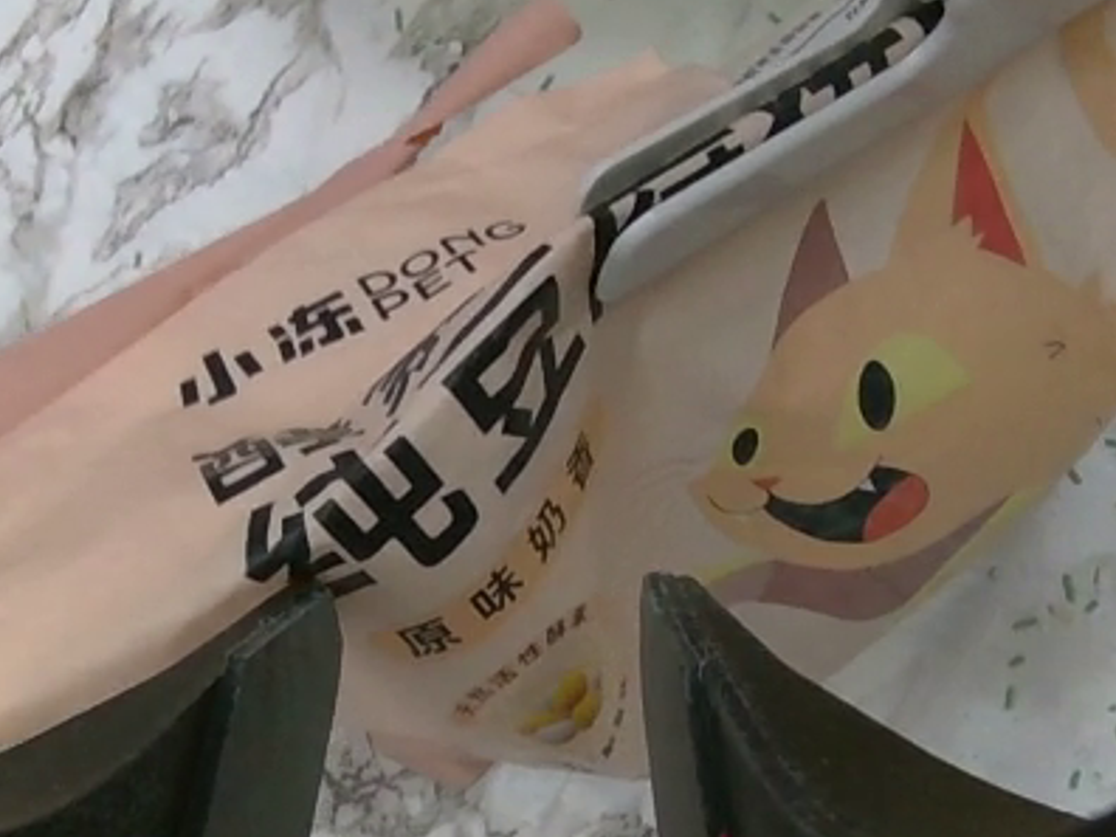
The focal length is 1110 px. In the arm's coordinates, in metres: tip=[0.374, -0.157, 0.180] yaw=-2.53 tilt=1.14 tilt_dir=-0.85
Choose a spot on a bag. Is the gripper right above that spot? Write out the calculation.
Bag: at (827, 325)
Spot straight below the gripper: (499, 609)
Offset right in the image: about 0.049 m
Offset up in the image: about 0.050 m
Image right, in the arm's axes = (cos(yaw), sin(yaw)) = (cos(-2.53), sin(-2.53)) = (-0.819, -0.574)
Image up, in the arm's axes = (-sin(yaw), cos(yaw)) = (0.574, -0.819)
Move = offset right * image right + offset up * image up = 0.049 * (-0.819, -0.574) + 0.050 * (0.574, -0.819) = (-0.011, -0.069) m
New position = tip + move = (0.374, -0.157) + (-0.011, -0.069) = (0.363, -0.226) m
Distance to move = sqrt((-0.011)^2 + (-0.069)^2) = 0.070 m
Lined up (within 0.02 m)? 0.070 >= 0.02, so no
